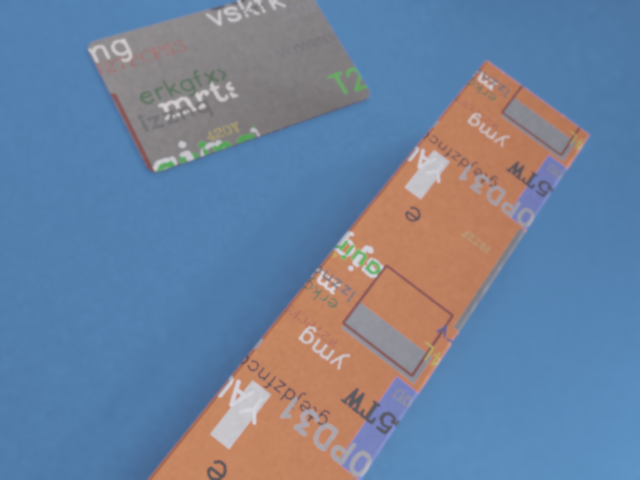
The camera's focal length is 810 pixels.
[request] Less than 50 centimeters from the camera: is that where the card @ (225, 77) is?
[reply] yep
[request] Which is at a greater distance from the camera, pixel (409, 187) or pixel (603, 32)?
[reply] pixel (603, 32)
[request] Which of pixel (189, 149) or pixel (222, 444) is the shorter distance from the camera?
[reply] pixel (222, 444)
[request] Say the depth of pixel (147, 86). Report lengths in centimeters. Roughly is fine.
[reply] 27 centimeters
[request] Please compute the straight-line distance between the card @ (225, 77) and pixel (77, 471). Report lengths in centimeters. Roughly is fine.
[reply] 14 centimeters
